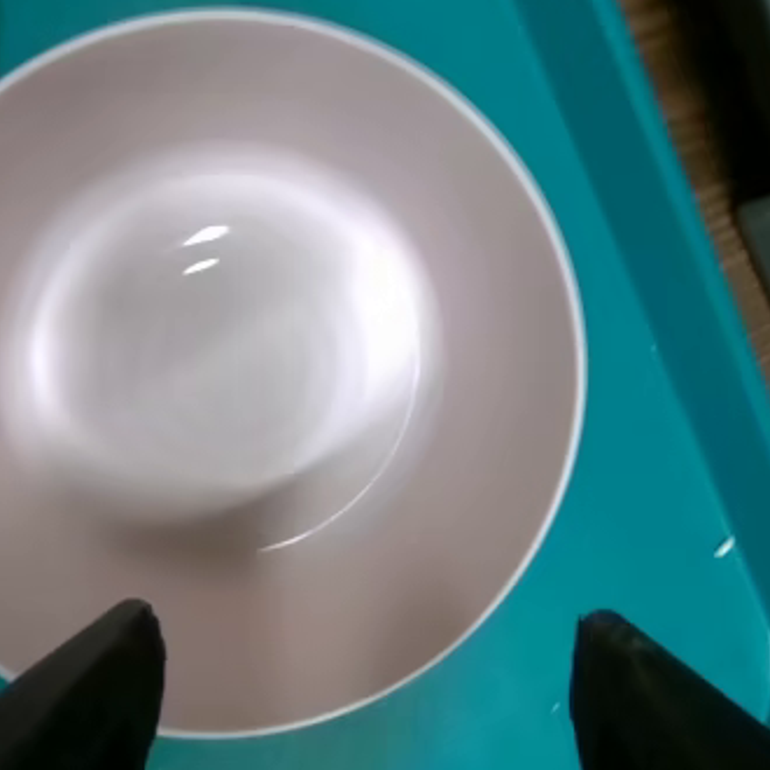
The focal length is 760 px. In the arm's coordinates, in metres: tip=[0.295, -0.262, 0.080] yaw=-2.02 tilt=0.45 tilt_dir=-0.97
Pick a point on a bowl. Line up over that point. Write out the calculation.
Bowl: at (215, 381)
Where the gripper would land: (282, 498)
Gap right in the picture ≈ -0.015 m
Gap up in the picture ≈ 0.027 m
Picture right, in the arm's axes = (cos(yaw), sin(yaw)) = (cos(-2.02), sin(-2.02)) = (-0.434, -0.901)
Picture up, in the arm's axes = (-sin(yaw), cos(yaw)) = (0.901, -0.434)
Move = gap right × picture right + gap up × picture up = -0.015 × (-0.434, -0.901) + 0.027 × (0.901, -0.434) = (0.031, 0.002) m
New position = tip + move = (0.295, -0.262) + (0.031, 0.002) = (0.326, -0.260) m
Distance to move = √(0.031² + 0.002²) = 0.031 m
Lined up already (within 0.02 m)? 0.031 ≥ 0.02, so no
